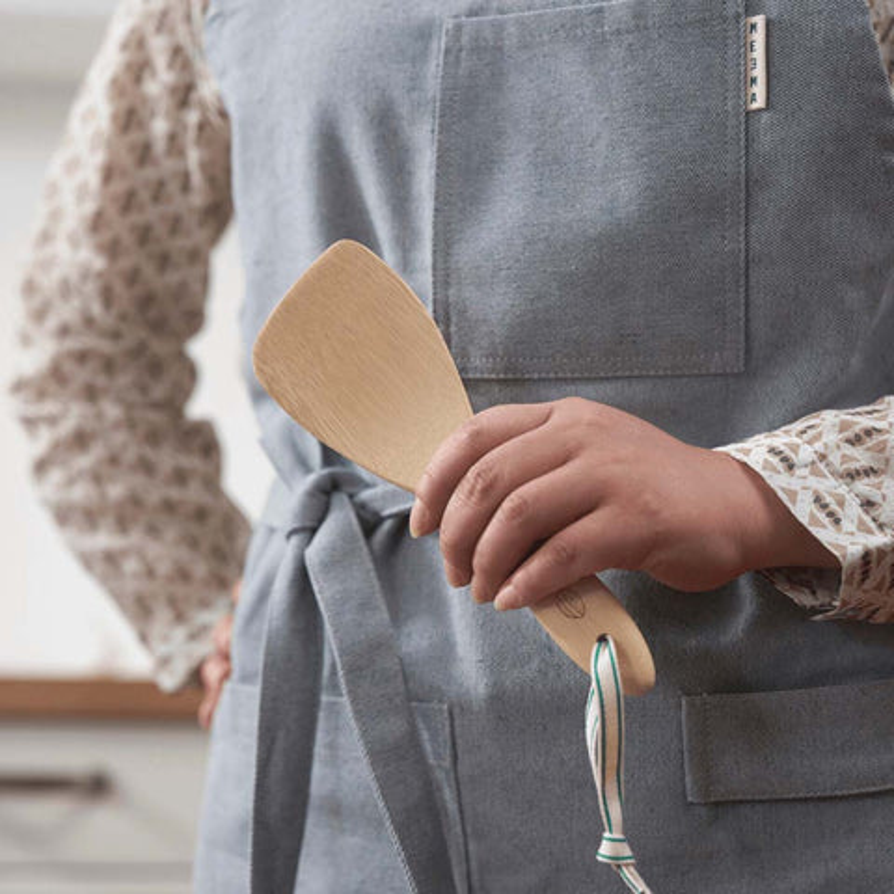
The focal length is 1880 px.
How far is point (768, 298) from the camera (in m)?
0.790
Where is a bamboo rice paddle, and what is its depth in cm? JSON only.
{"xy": [401, 412], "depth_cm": 75.6}
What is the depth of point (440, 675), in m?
0.820
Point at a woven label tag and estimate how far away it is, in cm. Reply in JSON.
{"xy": [755, 62], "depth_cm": 78.9}
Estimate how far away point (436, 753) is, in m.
0.814
